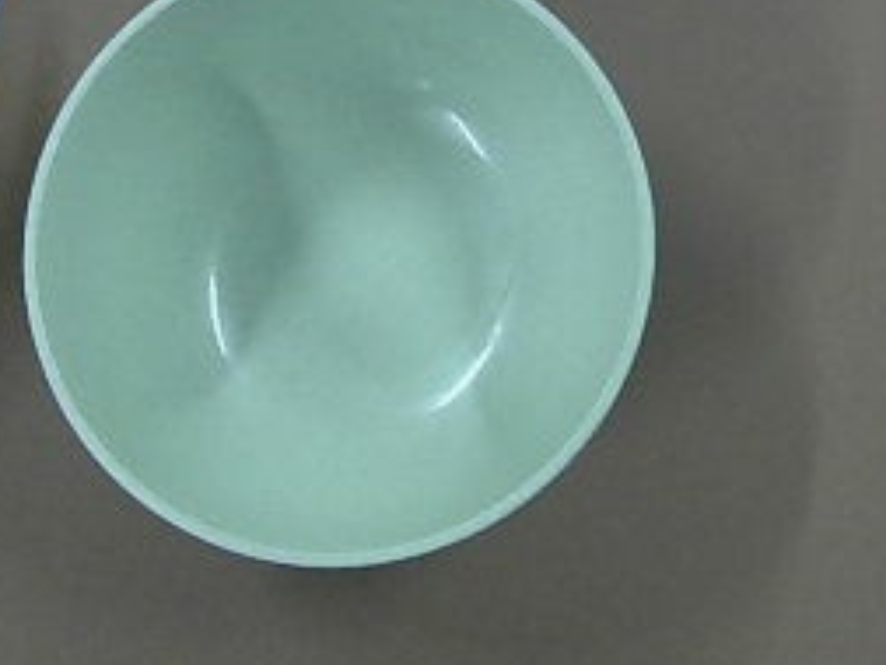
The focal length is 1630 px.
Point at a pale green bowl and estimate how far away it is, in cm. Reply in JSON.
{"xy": [337, 232], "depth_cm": 39.4}
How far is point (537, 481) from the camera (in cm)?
33.6
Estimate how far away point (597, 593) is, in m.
0.39
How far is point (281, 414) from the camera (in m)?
0.38
